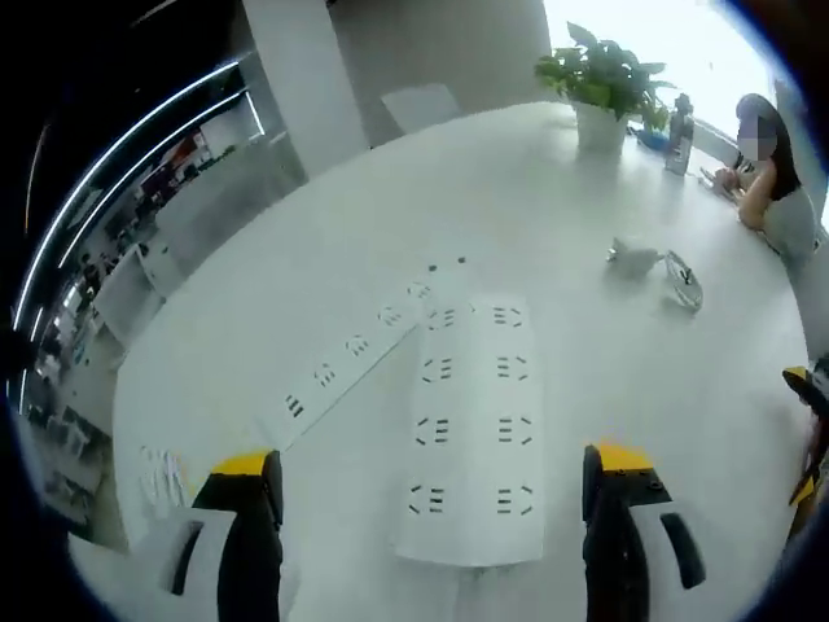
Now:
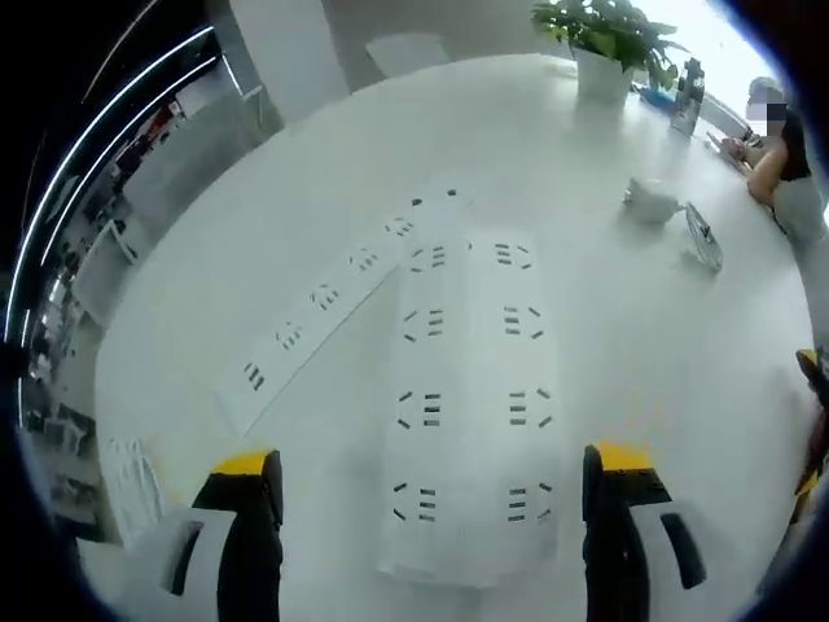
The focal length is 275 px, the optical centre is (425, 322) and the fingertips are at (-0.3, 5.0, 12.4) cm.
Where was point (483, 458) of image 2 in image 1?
[478, 466]
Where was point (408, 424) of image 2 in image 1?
[424, 441]
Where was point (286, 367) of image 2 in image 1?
[324, 400]
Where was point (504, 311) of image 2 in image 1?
[497, 360]
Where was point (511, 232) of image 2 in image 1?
[507, 296]
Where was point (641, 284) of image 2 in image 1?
[622, 331]
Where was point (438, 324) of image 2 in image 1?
[448, 370]
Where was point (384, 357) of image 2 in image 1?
[407, 394]
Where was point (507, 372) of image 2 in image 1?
[498, 405]
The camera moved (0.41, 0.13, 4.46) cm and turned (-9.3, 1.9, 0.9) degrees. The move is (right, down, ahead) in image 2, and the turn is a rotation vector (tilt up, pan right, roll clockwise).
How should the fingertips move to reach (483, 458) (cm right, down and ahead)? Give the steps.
In image 1: (478, 466)
Lens distortion: too large to triangulate
Estimated depth ~ 11.5 cm
Right of the camera ~ 2.7 cm
Down from the camera ~ 6.3 cm
Offset = (right, down, depth) - fingertips = (2.7, 6.3, 11.5) - (-0.3, 5.0, 12.4) = (3.0, 1.3, -0.9) cm
Would the fingertips close on that exact spot? maybe
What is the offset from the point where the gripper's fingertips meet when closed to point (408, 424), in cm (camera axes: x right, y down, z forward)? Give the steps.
In image 1: (424, 441)
Lens distortion: too large to triangulate
Estimated depth ~ 13.3 cm
Right of the camera ~ -0.9 cm
Down from the camera ~ 5.2 cm
Offset = (right, down, depth) - fingertips = (-0.9, 5.2, 13.3) - (-0.3, 5.0, 12.4) = (-0.6, 0.2, 0.9) cm
Would the fingertips close on that exact spot? maybe
